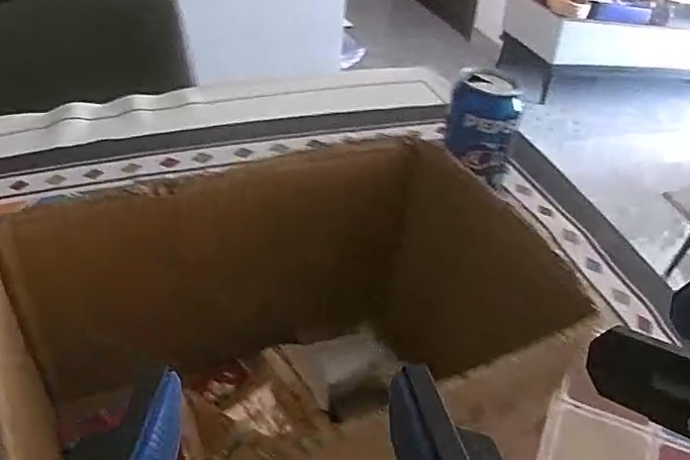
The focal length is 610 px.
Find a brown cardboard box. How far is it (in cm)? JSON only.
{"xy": [190, 274], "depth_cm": 31.3}
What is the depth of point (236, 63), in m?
1.499
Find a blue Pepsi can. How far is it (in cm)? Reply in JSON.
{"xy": [487, 108], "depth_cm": 47.0}
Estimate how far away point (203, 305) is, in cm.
33.0
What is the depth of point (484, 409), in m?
0.220
